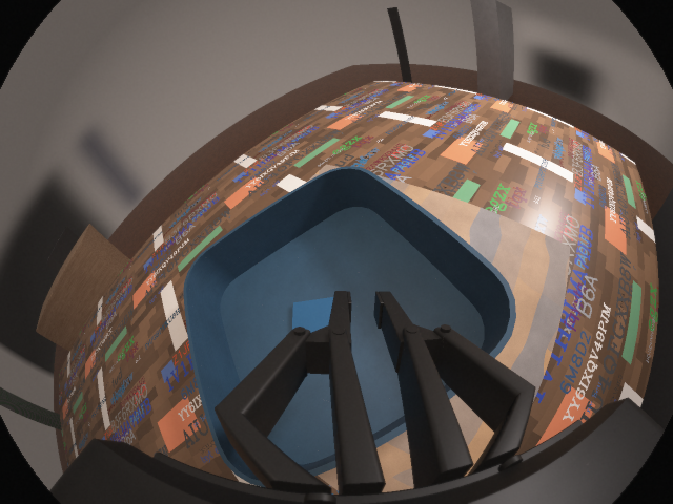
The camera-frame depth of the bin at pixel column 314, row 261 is 261 mm.
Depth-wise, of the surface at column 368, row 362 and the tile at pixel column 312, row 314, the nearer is the surface at column 368, row 362.
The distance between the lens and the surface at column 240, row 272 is 279 mm.
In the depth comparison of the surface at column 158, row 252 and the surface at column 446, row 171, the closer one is the surface at column 446, row 171.
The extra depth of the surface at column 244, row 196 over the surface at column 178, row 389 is 193 mm.
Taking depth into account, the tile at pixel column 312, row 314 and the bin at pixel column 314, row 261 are 65 mm apart.
